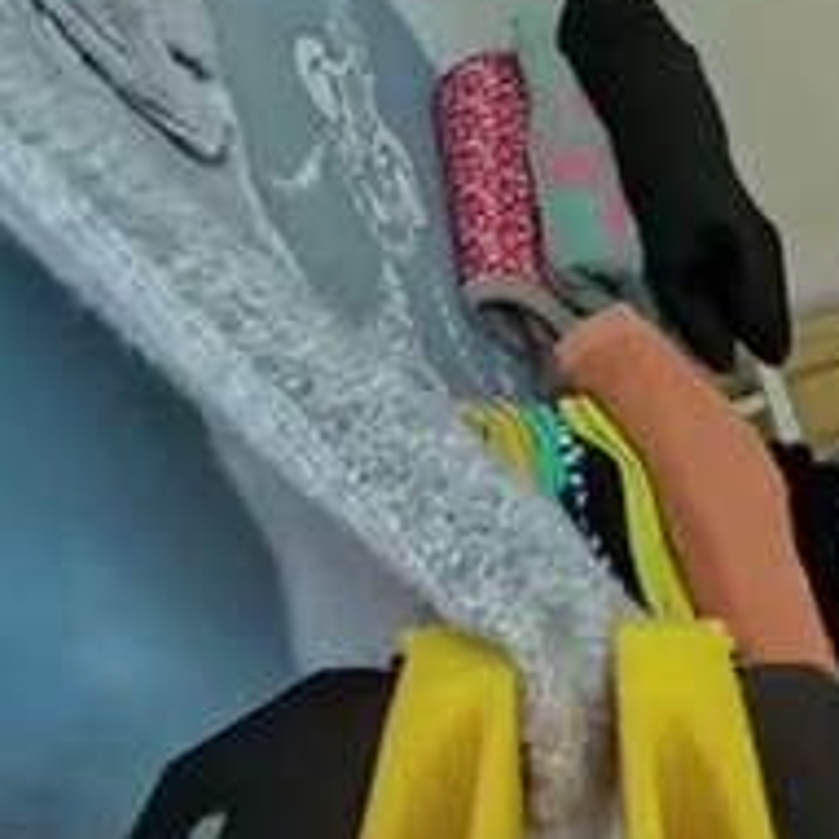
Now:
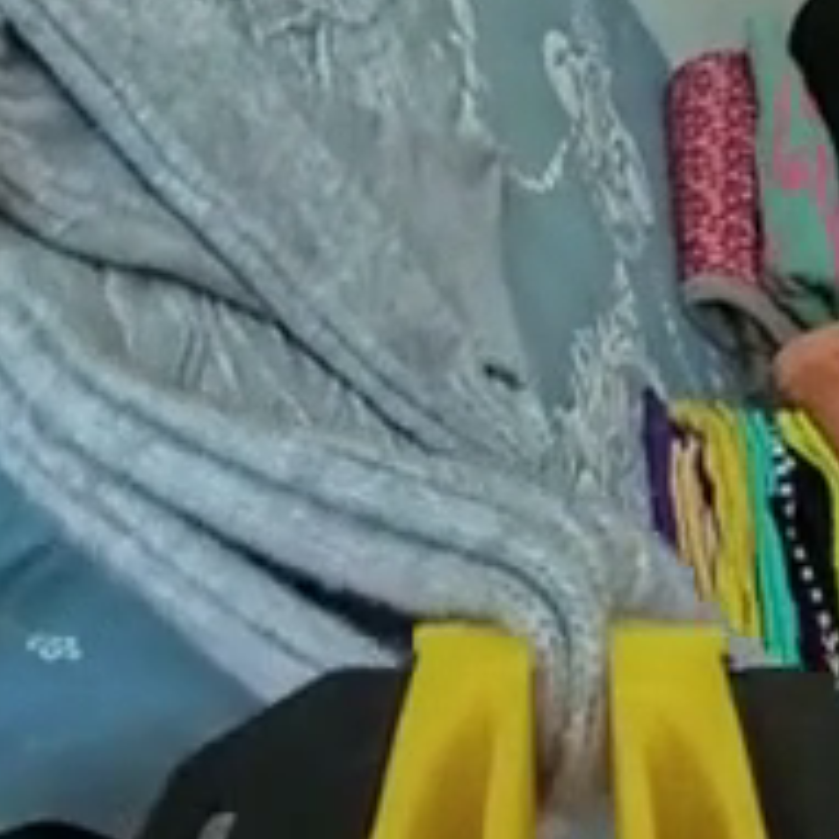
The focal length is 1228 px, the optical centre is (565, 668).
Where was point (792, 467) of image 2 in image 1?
[581, 456]
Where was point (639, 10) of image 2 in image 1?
[401, 14]
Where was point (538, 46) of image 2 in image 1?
[289, 52]
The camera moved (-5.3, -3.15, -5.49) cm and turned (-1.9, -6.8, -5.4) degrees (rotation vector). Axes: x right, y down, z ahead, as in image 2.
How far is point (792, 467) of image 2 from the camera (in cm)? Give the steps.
Match in image 1: (581, 456)
Lens distortion: small
Corrected for the turn = (581, 456) rotated by (1.9, 6.8, 5.4) degrees = (750, 421)
Disparity in y = 421 − 467 = -46 px
Pixels from centre = 421 − 668 = -247 px
Depth = (focal length × move down − pixels from centre × move ahead) ÷ disparity = (1228 × (-3.15) − (-247) × (-5.49)) ÷ (-46) = (-3868.2 − 1356.03) ÷ (-46) = -5224.23 ÷ (-46) = 113.6 cm
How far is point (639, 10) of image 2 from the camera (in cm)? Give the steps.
Match in image 1: (401, 14)
Lens distortion: too large to triangulate
Depth by eye ≈ 151.4 cm
